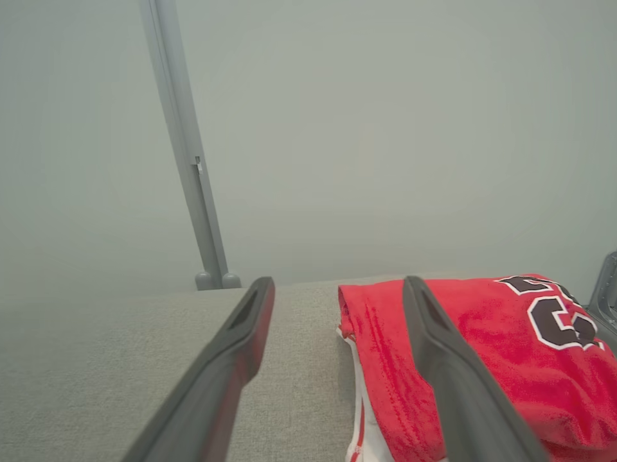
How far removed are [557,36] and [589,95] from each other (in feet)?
0.459

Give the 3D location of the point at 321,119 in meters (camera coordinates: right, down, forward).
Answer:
(0.023, -0.215, 0.634)

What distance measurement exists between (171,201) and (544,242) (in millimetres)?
860

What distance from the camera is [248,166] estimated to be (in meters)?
0.666

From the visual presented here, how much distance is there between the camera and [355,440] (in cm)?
19.9

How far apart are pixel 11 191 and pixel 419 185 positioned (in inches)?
33.69

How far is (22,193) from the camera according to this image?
696mm

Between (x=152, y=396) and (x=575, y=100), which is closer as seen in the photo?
(x=152, y=396)

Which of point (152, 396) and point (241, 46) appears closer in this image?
point (152, 396)

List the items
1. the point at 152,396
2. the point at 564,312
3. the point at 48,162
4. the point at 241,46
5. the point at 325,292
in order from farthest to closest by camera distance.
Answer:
the point at 48,162
the point at 241,46
the point at 325,292
the point at 152,396
the point at 564,312

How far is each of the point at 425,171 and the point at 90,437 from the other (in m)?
0.658

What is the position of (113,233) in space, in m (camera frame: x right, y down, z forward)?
(-0.431, 0.008, 0.729)

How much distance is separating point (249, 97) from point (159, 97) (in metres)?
0.172

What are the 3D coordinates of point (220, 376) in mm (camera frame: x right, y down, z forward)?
(-20, 33, 70)

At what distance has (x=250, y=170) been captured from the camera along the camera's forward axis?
2.195ft

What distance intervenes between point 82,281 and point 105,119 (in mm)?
382

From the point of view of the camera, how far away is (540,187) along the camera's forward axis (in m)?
0.674

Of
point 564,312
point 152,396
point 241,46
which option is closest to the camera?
point 564,312

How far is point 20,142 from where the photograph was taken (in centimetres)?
66.0

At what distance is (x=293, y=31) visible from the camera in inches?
23.01

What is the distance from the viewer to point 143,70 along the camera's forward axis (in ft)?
2.034

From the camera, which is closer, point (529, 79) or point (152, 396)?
point (152, 396)

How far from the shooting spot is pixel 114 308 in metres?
0.410
